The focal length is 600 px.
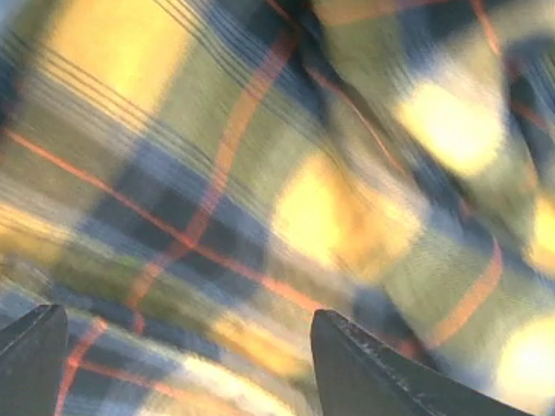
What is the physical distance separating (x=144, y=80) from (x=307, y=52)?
0.218ft

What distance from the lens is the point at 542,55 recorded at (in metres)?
0.275

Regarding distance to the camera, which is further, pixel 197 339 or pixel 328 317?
pixel 197 339

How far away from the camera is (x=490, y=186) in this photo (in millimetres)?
273

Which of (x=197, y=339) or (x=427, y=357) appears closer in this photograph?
(x=197, y=339)

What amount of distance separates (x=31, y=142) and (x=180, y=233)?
0.222 ft

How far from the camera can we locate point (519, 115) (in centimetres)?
28.2

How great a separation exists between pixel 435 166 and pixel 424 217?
2.1cm

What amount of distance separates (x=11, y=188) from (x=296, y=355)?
0.489ft

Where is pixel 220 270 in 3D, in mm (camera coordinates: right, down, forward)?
(-24, 26, 250)

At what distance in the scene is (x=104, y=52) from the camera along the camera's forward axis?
0.207 m

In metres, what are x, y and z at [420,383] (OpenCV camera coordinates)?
(0.022, 0.028, 0.097)

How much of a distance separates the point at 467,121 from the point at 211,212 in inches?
4.14

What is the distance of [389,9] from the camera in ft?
0.666

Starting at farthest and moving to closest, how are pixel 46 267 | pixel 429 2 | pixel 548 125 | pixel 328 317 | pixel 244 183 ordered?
pixel 548 125 → pixel 244 183 → pixel 46 267 → pixel 429 2 → pixel 328 317

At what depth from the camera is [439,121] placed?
0.237 metres

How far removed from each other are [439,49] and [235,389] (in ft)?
0.537

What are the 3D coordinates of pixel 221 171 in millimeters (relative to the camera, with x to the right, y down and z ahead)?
(-23, -15, 242)

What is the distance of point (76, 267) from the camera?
227 millimetres

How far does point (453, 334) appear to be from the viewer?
282mm

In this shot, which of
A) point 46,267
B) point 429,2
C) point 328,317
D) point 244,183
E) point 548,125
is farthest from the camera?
point 548,125

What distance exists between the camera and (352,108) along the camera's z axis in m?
0.247
